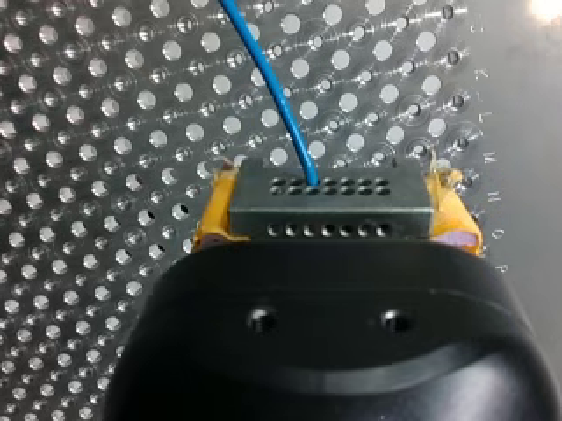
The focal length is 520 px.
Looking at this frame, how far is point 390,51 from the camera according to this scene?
24.7cm

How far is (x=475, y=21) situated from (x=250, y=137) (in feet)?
0.395

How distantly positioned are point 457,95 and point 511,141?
0.115 ft

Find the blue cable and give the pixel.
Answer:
[281,97]

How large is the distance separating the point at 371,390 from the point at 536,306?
245 millimetres

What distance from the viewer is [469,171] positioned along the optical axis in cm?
25.8

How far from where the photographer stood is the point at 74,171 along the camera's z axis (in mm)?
296

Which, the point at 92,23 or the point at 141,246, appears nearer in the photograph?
the point at 92,23

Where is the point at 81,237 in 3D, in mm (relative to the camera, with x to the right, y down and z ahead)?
(-112, 15, 306)

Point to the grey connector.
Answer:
(329, 209)

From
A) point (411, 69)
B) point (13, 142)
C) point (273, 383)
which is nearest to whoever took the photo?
point (273, 383)

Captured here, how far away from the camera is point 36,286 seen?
32.2cm

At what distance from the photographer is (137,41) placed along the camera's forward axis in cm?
26.6

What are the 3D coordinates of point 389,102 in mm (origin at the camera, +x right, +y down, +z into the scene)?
(53, -53, 254)

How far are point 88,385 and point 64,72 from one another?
0.190 m

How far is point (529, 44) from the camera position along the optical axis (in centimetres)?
23.6

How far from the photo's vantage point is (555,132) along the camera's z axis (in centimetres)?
24.6

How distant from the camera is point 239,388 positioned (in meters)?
0.068

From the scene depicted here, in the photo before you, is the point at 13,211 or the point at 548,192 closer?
the point at 548,192
